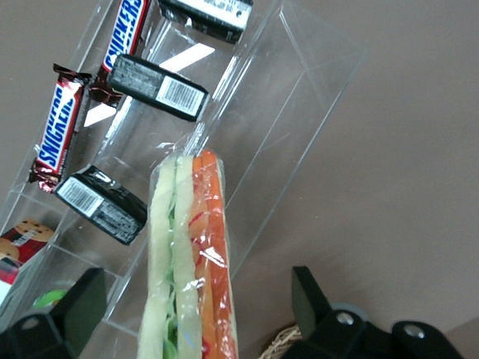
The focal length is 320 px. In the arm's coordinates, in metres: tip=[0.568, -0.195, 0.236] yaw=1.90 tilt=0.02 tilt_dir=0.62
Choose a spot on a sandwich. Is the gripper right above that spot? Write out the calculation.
Sandwich: at (190, 250)
Where the gripper would land: (205, 237)
Offset right in the picture ≈ -0.010 m
Offset up in the picture ≈ -0.006 m
Picture right, in the arm's axes = (cos(yaw), sin(yaw)) = (cos(1.90), sin(1.90)) = (-0.323, 0.946)
Picture up, in the arm's axes = (-sin(yaw), cos(yaw)) = (-0.946, -0.323)
Move = offset right × picture right + offset up × picture up = -0.010 × (-0.323, 0.946) + (-0.006) × (-0.946, -0.323) = (0.009, -0.008) m
Target = tip + move = (0.568, -0.195) + (0.009, -0.008) = (0.577, -0.203) m
Length of the move = √(0.009² + (-0.008)²) = 0.012 m
Lined up (within 0.02 m)? 0.012 < 0.02, so yes
